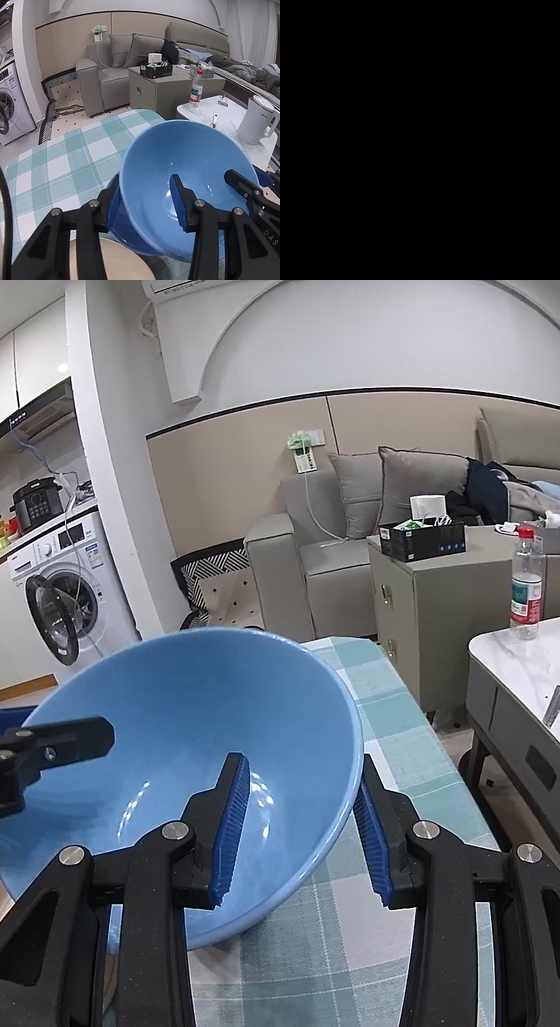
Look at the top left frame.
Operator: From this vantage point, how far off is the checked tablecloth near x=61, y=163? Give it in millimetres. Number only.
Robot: 352
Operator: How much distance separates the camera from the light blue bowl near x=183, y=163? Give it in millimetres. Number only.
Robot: 187
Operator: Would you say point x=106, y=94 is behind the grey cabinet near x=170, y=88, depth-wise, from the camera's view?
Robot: yes
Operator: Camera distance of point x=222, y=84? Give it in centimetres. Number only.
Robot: 93
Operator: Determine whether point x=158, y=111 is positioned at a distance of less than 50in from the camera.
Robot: yes
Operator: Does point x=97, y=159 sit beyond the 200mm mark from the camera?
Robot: yes
